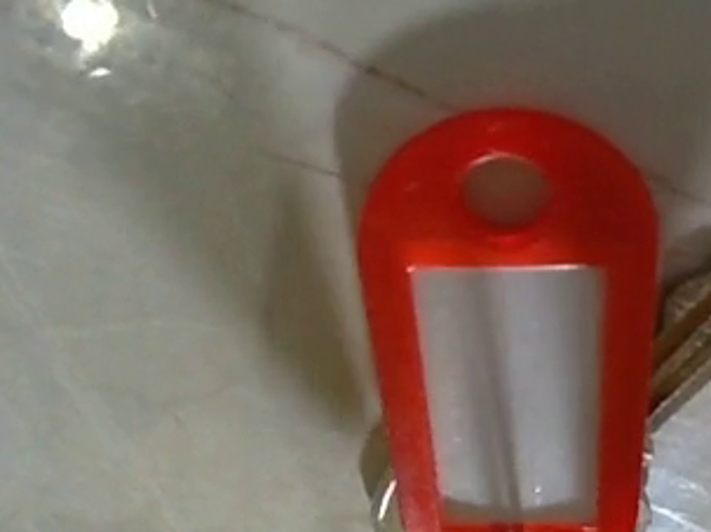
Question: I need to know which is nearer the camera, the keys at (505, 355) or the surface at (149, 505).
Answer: keys at (505, 355)

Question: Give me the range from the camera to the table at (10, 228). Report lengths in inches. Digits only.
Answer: 2.9

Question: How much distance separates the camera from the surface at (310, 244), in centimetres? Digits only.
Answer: 7.1

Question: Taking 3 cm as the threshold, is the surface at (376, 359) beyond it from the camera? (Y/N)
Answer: Y

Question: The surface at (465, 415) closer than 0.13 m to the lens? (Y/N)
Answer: Y

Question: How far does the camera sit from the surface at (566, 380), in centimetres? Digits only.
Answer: 7.3

